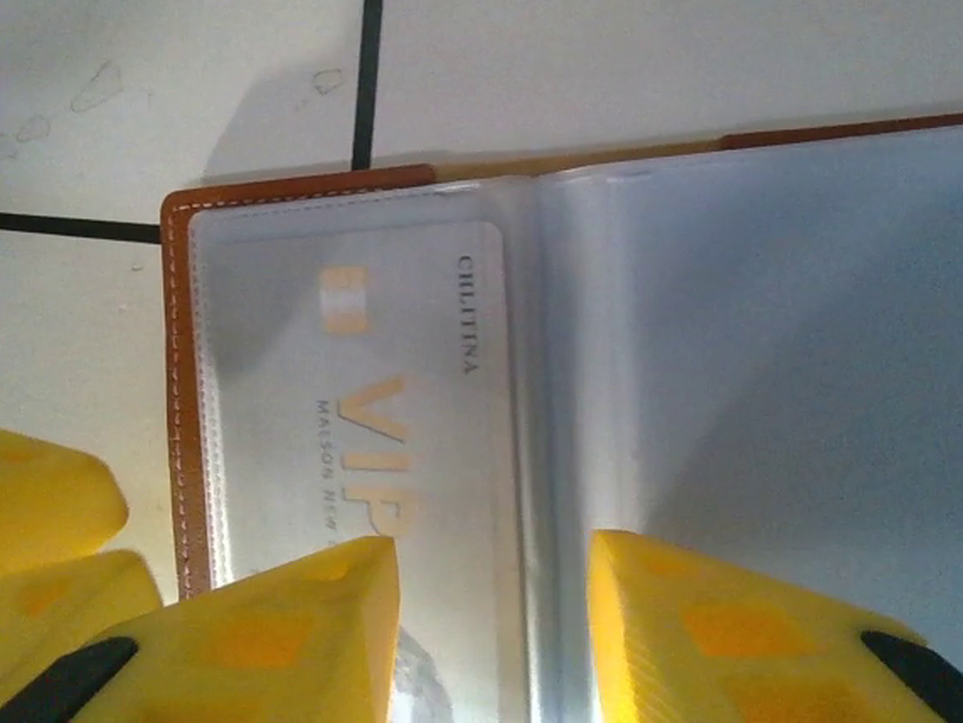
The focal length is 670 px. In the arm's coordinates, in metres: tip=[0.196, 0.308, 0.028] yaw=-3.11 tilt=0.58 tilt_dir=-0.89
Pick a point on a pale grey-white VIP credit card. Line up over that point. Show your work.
Pale grey-white VIP credit card: at (354, 356)
Spot straight below the gripper: (514, 548)
Offset right in the picture ≈ -0.027 m
Offset up in the picture ≈ 0.030 m
Picture right, in the arm's axes = (cos(yaw), sin(yaw)) = (cos(-3.11), sin(-3.11)) = (-1.000, -0.032)
Picture up, in the arm's axes = (-sin(yaw), cos(yaw)) = (0.032, -1.000)
Move = offset right * picture right + offset up * picture up = -0.027 * (-1.000, -0.032) + 0.030 * (0.032, -1.000) = (0.028, -0.029) m
New position = tip + move = (0.196, 0.308) + (0.028, -0.029) = (0.224, 0.279) m
Distance to move = sqrt(0.028^2 + (-0.029)^2) = 0.040 m
Lined up before moving (within 0.02 m)? 0.040 >= 0.02, so no
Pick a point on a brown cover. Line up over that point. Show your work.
Brown cover: at (182, 204)
Spot straight below the gripper: (514, 548)
Offset right in the picture ≈ -0.068 m
Offset up in the picture ≈ 0.059 m
Picture right, in the arm's axes = (cos(yaw), sin(yaw)) = (cos(-3.11), sin(-3.11)) = (-1.000, -0.032)
Picture up, in the arm's axes = (-sin(yaw), cos(yaw)) = (0.032, -1.000)
Move = offset right * picture right + offset up * picture up = -0.068 * (-1.000, -0.032) + 0.059 * (0.032, -1.000) = (0.070, -0.057) m
New position = tip + move = (0.196, 0.308) + (0.070, -0.057) = (0.266, 0.251) m
Distance to move = sqrt(0.070^2 + (-0.057)^2) = 0.090 m
Lined up before moving (within 0.02 m)? 0.090 >= 0.02, so no
